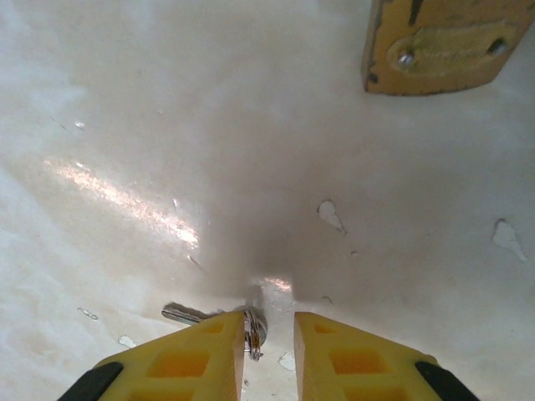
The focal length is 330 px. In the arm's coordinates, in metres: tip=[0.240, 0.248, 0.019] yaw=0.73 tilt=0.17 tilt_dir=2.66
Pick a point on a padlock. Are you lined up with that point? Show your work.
Padlock: at (439, 46)
Going straight down, the gripper lands at: (271, 304)
Gap right in the picture ~ 0.034 m
Gap up in the picture ~ 0.072 m
Picture right, in the arm's axes = (cos(yaw), sin(yaw)) = (cos(0.73), sin(0.73)) = (0.745, 0.667)
Picture up, in the arm's axes = (-sin(yaw), cos(yaw)) = (-0.667, 0.745)
Move = gap right * picture right + gap up * picture up = 0.034 * (0.745, 0.667) + 0.072 * (-0.667, 0.745) = (-0.023, 0.076) m
Goal = tip + move = (0.240, 0.248) + (-0.023, 0.076) = (0.217, 0.324) m
Length of the move = sqrt((-0.023)**2 + 0.076**2) = 0.079 m
Lined up (within 0.02 m)? 0.079 >= 0.02, so no
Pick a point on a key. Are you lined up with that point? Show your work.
Key: at (185, 314)
Going straight down, the gripper lands at: (271, 304)
Gap right in the picture ~ -0.028 m
Gap up in the picture ~ -0.004 m
Picture right, in the arm's axes = (cos(yaw), sin(yaw)) = (cos(0.73), sin(0.73)) = (0.745, 0.667)
Picture up, in the arm's axes = (-sin(yaw), cos(yaw)) = (-0.667, 0.745)
Move = gap right * picture right + gap up * picture up = -0.028 * (0.745, 0.667) + (-0.004) * (-0.667, 0.745) = (-0.018, -0.022) m
Goal = tip + move = (0.240, 0.248) + (-0.018, -0.022) = (0.222, 0.226) m
Length of the move = sqrt((-0.018)**2 + (-0.022)**2) = 0.028 m
Lined up (within 0.02 m)? 0.028 >= 0.02, so no
